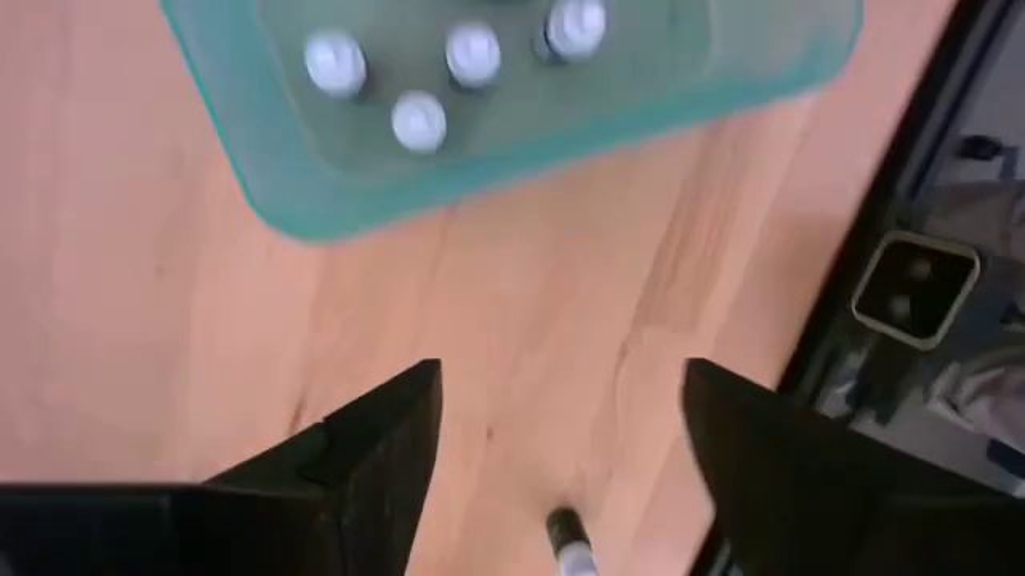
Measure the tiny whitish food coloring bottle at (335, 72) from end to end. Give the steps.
Real span: about 1.9 cm
Edges: (335, 31), (335, 96)
Apparent span = 96 - 31 = 65 px
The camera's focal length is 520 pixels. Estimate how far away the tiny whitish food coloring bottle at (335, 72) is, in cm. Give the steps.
Distance from the camera = focal length * real span / apparent span = 520 * 1.9 / 65 = 15.2 cm
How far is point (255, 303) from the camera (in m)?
0.212
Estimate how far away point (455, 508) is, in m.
0.257
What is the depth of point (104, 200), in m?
0.192
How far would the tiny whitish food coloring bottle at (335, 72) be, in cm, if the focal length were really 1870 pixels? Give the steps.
Distance from the camera = focal length * real span / apparent span = 1870 * 1.9 / 65 = 54.7 cm
